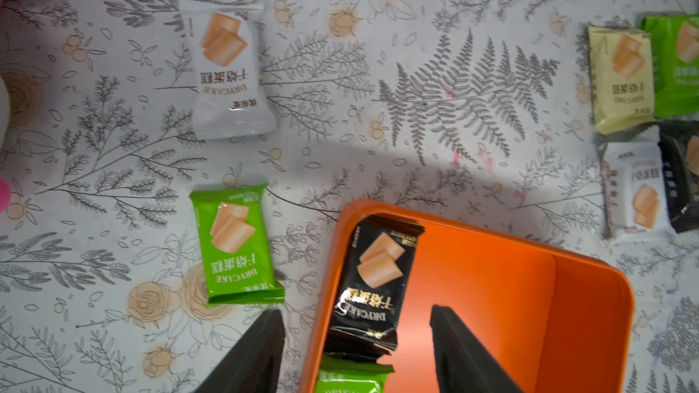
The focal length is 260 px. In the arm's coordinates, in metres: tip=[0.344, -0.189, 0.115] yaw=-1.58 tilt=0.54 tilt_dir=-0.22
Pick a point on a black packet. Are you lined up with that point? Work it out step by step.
Black packet: pixel (379, 279)
Going straight down, the gripper lands at: (337, 261)
Error right in the image ≈ 0.026 m
Error up in the image ≈ -0.012 m
Image right, in the arm's axes = (cos(yaw), sin(yaw)) = (cos(-1.58), sin(-1.58)) = (-0.009, -1.000)
Image up, in the arm's axes = (-sin(yaw), cos(yaw)) = (1.000, -0.009)
Move = error right * image right + error up * image up = 0.026 * (-0.009, -1.000) + (-0.012) * (1.000, -0.009) = (-0.012, -0.026) m
Goal = tip + move = (0.344, -0.189) + (-0.012, -0.026) = (0.332, -0.215) m
Distance to move = sqrt((-0.012)^2 + (-0.026)^2) = 0.029 m
Lined up (within 0.02 m)? 0.029 >= 0.02, so no
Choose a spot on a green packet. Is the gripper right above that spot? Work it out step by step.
Green packet: pixel (348, 384)
Going straight down, the gripper lands at: (337, 261)
Error right in the image ≈ 0.006 m
Error up in the image ≈ -0.072 m
Image right, in the arm's axes = (cos(yaw), sin(yaw)) = (cos(-1.58), sin(-1.58)) = (-0.009, -1.000)
Image up, in the arm's axes = (-sin(yaw), cos(yaw)) = (1.000, -0.009)
Move = error right * image right + error up * image up = 0.006 * (-0.009, -1.000) + (-0.072) * (1.000, -0.009) = (-0.072, -0.005) m
Goal = tip + move = (0.344, -0.189) + (-0.072, -0.005) = (0.272, -0.194) m
Distance to move = sqrt((-0.072)^2 + (-0.005)^2) = 0.072 m
Lined up (within 0.02 m)? 0.072 >= 0.02, so no
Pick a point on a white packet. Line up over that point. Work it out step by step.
White packet: pixel (229, 68)
Going straight down, the gripper lands at: (337, 261)
Error right in the image ≈ -0.072 m
Error up in the image ≈ 0.119 m
Image right, in the arm's axes = (cos(yaw), sin(yaw)) = (cos(-1.58), sin(-1.58)) = (-0.009, -1.000)
Image up, in the arm's axes = (-sin(yaw), cos(yaw)) = (1.000, -0.009)
Move = error right * image right + error up * image up = -0.072 * (-0.009, -1.000) + 0.119 * (1.000, -0.009) = (0.120, 0.071) m
Goal = tip + move = (0.344, -0.189) + (0.120, 0.071) = (0.464, -0.118) m
Distance to move = sqrt(0.120^2 + 0.071^2) = 0.139 m
Lined up before the move (within 0.02 m)? 0.139 >= 0.02, so no
